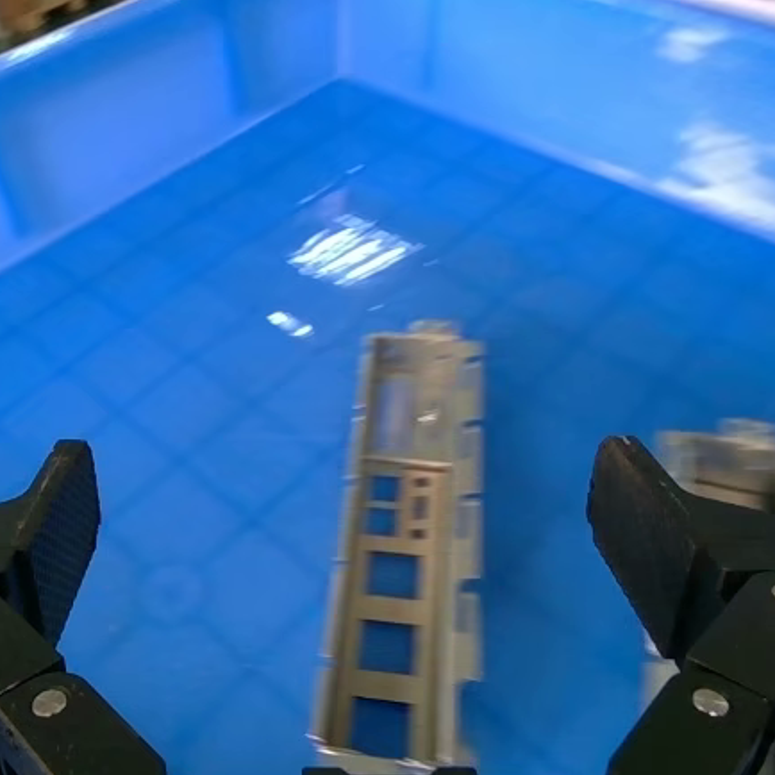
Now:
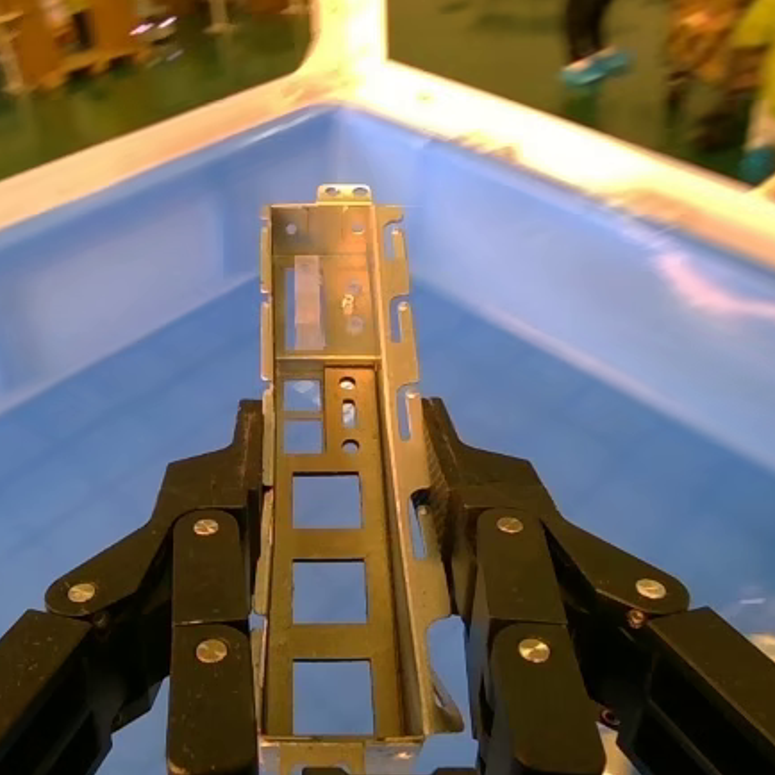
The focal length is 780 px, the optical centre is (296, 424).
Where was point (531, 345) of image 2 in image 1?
[553, 163]
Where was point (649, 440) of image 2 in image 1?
[683, 240]
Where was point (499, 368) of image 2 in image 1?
[522, 186]
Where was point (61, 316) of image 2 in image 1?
[68, 158]
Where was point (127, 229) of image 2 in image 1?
[127, 61]
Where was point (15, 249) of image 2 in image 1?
[14, 78]
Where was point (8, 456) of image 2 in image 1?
[27, 300]
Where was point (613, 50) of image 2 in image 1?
out of view
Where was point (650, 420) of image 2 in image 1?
[684, 222]
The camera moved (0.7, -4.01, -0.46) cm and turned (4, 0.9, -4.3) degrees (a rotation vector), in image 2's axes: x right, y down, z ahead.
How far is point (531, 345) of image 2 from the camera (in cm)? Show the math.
In image 1: (553, 163)
Lens distortion: small
Without the rotation = (553, 163) rotated by (-4, -0.9, 4.3) degrees = (551, 242)
Shift in y = 242 − 345 = -103 px
Pixels from centre = 242 − 424 = -182 px
Depth = (focal length × move down − pixels from centre × move ahead) / shift = (780 × (-4.01) − (-182) × (-0.46)) / (-103) = (-3127.8 − 83.72) / (-103) = -3211.52 / (-103) = 31.2 cm
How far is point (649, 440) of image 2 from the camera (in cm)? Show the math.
In image 1: (683, 240)
Lens distortion: small
Without the rotation = (683, 240) rotated by (-4, -0.9, 4.3) degrees = (674, 326)
Shift in y = 326 − 440 = -114 px
Pixels from centre = 326 − 424 = -98 px
Depth = (focal length × move down − pixels from centre × move ahead) / shift = (780 × (-4.01) − (-98) × (-0.46)) / (-114) = (-3127.8 − 45.08) / (-114) = -3172.88 / (-114) = 27.8 cm
